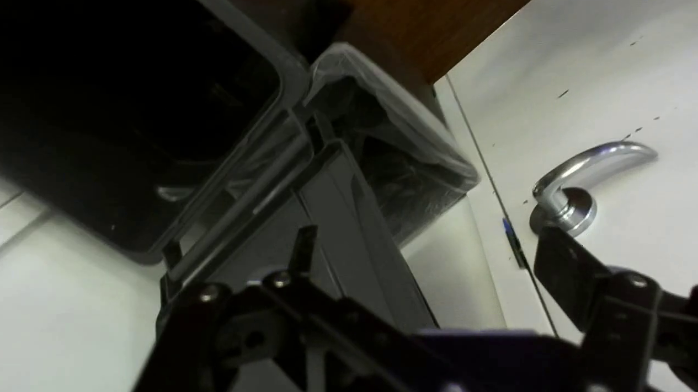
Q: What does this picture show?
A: It shows a tilted view of an open, lined dark bin close to a white door, with black gripper parts in the foreground.
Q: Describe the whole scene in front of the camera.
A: A dark bin with its lid open and a clear plastic liner inside stands next to a white door with a shiny metal lever handle. The view is tilted, with a brown wooden surface at the top and pale surfaces around the bin. Black parts of the gripper cover the bottom of the view.
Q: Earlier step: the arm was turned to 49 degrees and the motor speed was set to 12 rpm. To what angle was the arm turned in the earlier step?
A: 49 degrees
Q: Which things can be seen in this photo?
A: Dark bin, clear plastic liner, white door, metal handle, brown wooden surface, black gripper parts
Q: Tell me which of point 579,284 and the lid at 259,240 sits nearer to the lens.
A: point 579,284
